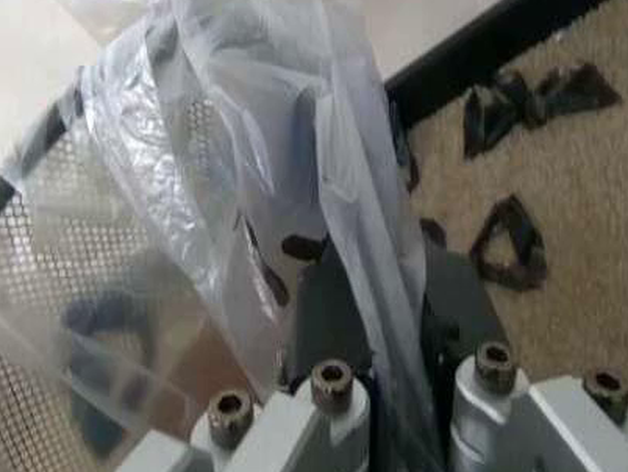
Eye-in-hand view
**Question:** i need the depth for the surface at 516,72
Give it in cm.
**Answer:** 46.1 centimetres

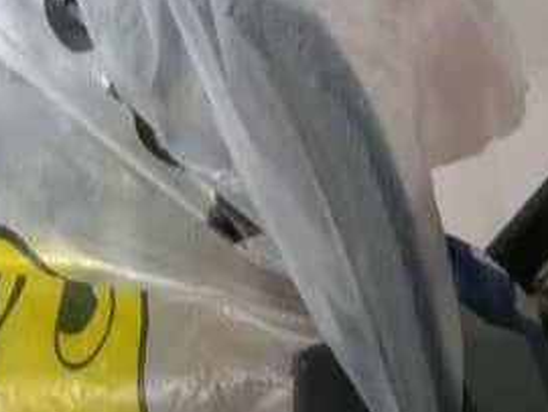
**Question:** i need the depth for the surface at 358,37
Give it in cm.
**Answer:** 11.3 centimetres

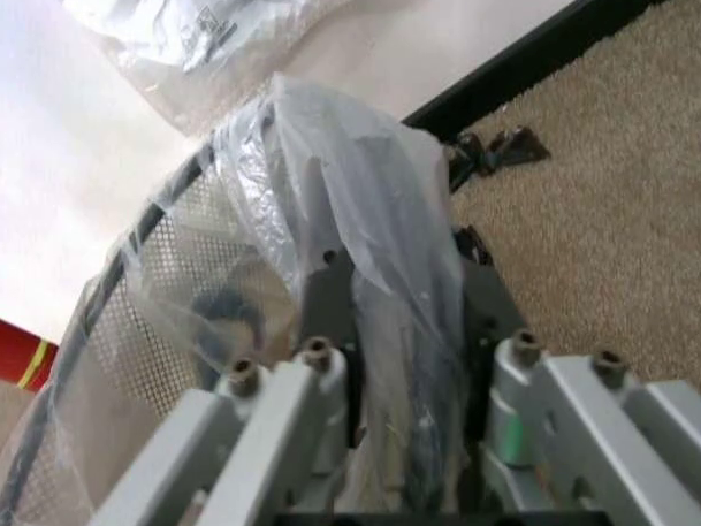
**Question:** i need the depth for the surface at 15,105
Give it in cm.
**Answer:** 43.3 centimetres

